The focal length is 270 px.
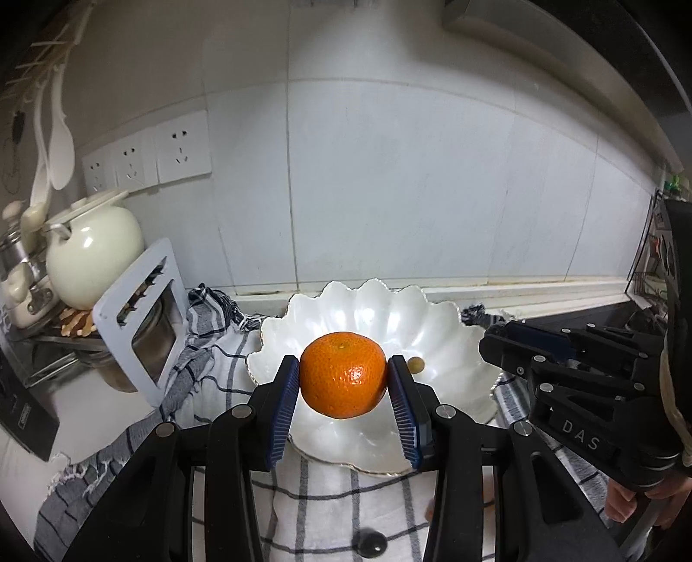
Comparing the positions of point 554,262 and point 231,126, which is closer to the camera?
point 231,126

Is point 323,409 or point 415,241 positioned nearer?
point 323,409

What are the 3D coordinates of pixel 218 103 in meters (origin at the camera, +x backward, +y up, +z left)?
(-0.249, 0.244, 0.160)

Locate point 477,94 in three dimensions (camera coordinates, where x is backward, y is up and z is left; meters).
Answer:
(-0.261, 0.282, -0.190)

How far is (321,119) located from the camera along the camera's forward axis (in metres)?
0.281

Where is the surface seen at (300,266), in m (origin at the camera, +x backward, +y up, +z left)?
(-0.398, 0.041, 0.064)

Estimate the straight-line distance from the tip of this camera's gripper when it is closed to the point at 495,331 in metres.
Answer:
0.105

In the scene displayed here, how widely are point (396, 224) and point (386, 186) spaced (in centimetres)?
5.8

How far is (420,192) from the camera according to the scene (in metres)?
0.346

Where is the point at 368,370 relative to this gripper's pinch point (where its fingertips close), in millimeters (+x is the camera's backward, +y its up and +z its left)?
(20, 2, -11)

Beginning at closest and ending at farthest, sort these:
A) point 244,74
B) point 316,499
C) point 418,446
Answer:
point 418,446 → point 316,499 → point 244,74

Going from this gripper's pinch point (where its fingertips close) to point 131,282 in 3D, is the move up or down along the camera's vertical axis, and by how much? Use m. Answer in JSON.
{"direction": "up", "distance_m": 0.047}

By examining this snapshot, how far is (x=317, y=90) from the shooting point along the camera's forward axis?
0.258 m

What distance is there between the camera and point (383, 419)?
0.275 m

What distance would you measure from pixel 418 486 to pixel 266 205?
1.270ft

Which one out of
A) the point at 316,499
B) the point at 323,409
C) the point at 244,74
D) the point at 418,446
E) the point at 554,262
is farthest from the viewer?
the point at 554,262

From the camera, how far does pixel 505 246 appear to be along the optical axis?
40.6 cm

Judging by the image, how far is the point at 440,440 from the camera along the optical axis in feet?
0.216

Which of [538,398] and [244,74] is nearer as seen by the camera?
[538,398]

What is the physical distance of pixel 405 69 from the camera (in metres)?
0.244

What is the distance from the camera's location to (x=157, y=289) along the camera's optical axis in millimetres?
287

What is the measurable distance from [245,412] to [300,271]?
33.9cm

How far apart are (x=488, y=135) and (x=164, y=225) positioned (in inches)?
19.84

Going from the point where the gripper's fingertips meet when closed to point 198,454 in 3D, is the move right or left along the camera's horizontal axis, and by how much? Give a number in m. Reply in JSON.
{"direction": "left", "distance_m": 0.043}

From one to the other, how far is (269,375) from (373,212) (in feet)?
0.831

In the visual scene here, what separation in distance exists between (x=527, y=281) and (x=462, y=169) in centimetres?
29.0

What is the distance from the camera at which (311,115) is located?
277 millimetres
